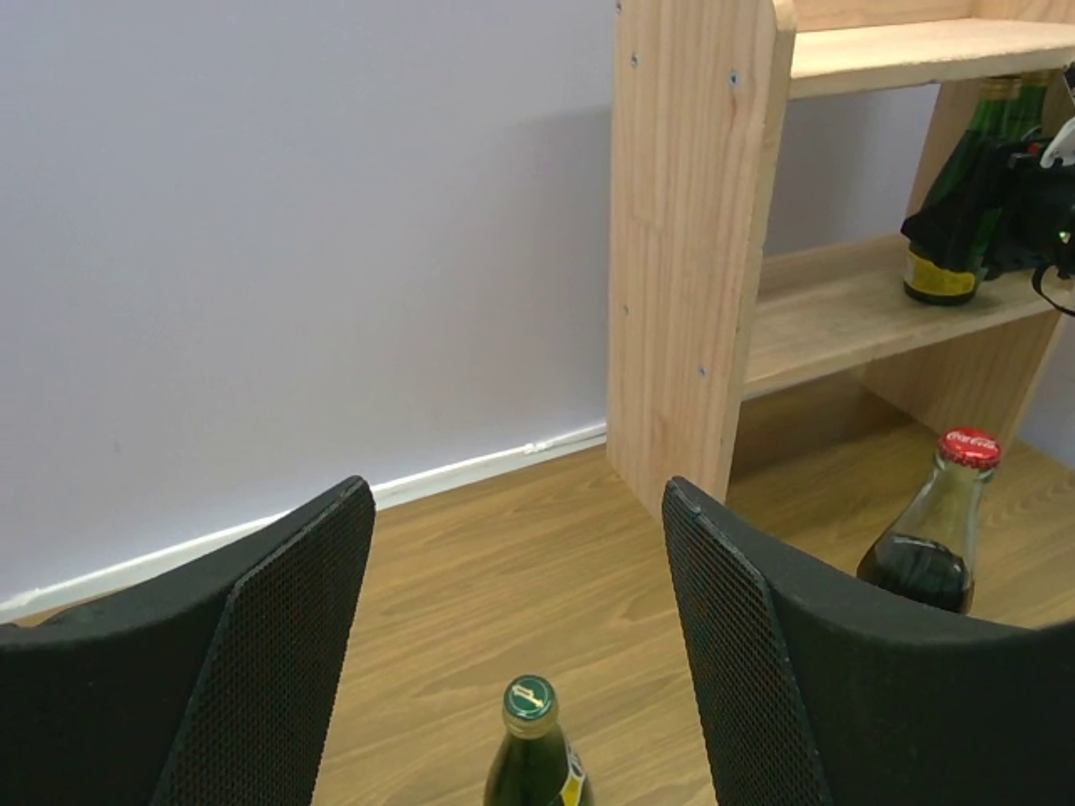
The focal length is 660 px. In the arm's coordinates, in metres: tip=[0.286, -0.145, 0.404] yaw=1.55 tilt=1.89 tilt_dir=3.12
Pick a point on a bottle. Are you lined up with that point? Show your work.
Bottle: pixel (534, 771)
Spot straight below the gripper: below the image
Offset right in the image ≈ -0.006 m
Offset up in the image ≈ 0.071 m
Image right, in the arm's axes = (cos(yaw), sin(yaw)) = (cos(1.55), sin(1.55)) = (0.021, 1.000)
Image up, in the arm's axes = (-sin(yaw), cos(yaw)) = (-1.000, 0.021)
Move = offset right · image right + offset up · image up = -0.006 · (0.021, 1.000) + 0.071 · (-1.000, 0.021) = (-0.071, -0.005) m
Target = tip + move = (0.286, -0.145) + (-0.071, -0.005) = (0.215, -0.150) m
Distance to move = √((-0.071)² + (-0.005)²) = 0.071 m
Lined up (within 0.02 m)? 0.071 ≥ 0.02, so no
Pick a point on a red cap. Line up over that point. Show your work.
Red cap: pixel (964, 445)
Spot straight below the gripper: below the image
Offset right in the image ≈ 0.211 m
Offset up in the image ≈ 0.148 m
Image right, in the arm's axes = (cos(yaw), sin(yaw)) = (cos(1.55), sin(1.55)) = (0.021, 1.000)
Image up, in the arm's axes = (-sin(yaw), cos(yaw)) = (-1.000, 0.021)
Move = offset right · image right + offset up · image up = 0.211 · (0.021, 1.000) + 0.148 · (-1.000, 0.021) = (-0.144, 0.214) m
Target = tip + move = (0.286, -0.145) + (-0.144, 0.214) = (0.142, 0.069) m
Distance to move = √((-0.144)² + 0.214²) = 0.258 m
Lined up before moving (within 0.02 m)? 0.258 ≥ 0.02, so no
